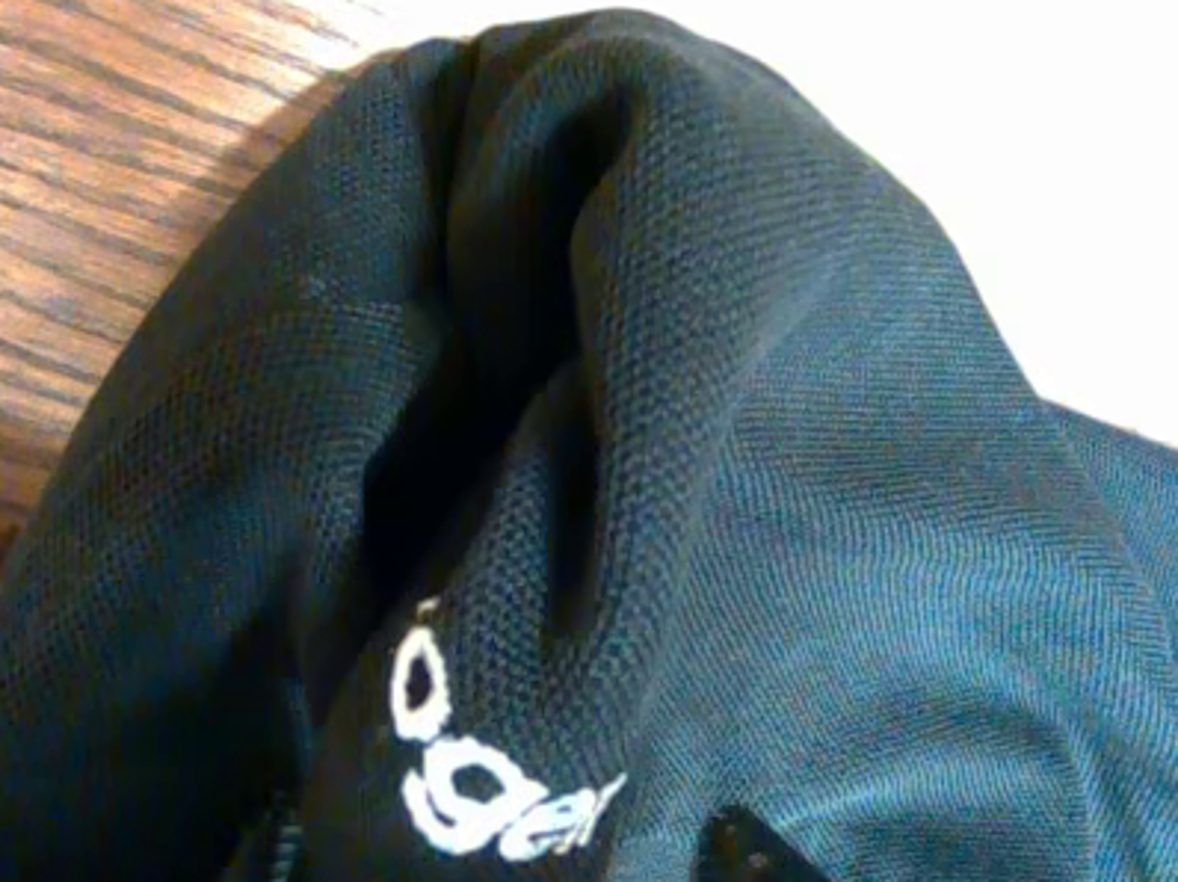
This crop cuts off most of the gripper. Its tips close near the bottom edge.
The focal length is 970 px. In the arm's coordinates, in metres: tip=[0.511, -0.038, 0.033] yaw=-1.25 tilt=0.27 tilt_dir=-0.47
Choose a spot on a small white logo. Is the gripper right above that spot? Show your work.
Small white logo: at (537, 824)
Going straight down, the gripper lands at: (443, 674)
Offset right in the picture ≈ -0.001 m
Offset up in the picture ≈ 0.018 m, ignoring height (the point only appears below the landing spot because of the viewpoint)
Picture right, in the arm's axes = (cos(yaw), sin(yaw)) = (cos(-1.25), sin(-1.25)) = (0.315, -0.949)
Picture up, in the arm's axes = (-sin(yaw), cos(yaw)) = (0.949, 0.315)
Move = offset right × picture right + offset up × picture up = -0.001 × (0.315, -0.949) + 0.018 × (0.949, 0.315) = (0.017, 0.007) m
Target = tip + move = (0.511, -0.038) + (0.017, 0.007) = (0.528, -0.031) m
Distance to move = √(0.017² + 0.007²) = 0.018 m
Lined up (within 0.02 m)? 0.018 < 0.02, so yes
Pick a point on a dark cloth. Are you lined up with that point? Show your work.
Dark cloth: at (569, 427)
Going straight down, the gripper lands at: (443, 674)
Offset right in the picture ≈ 0.003 m
Offset up in the picture ≈ 0.044 m
Picture right, in the arm's axes = (cos(yaw), sin(yaw)) = (cos(-1.25), sin(-1.25)) = (0.315, -0.949)
Picture up, in the arm's axes = (-sin(yaw), cos(yaw)) = (0.949, 0.315)
Move = offset right × picture right + offset up × picture up = 0.003 × (0.315, -0.949) + 0.044 × (0.949, 0.315) = (0.043, 0.011) m
Target = tip + move = (0.511, -0.038) + (0.043, 0.011) = (0.554, -0.027) m
Distance to move = √(0.043² + 0.011²) = 0.044 m
Lined up (within 0.02 m)? 0.044 ≥ 0.02, so no
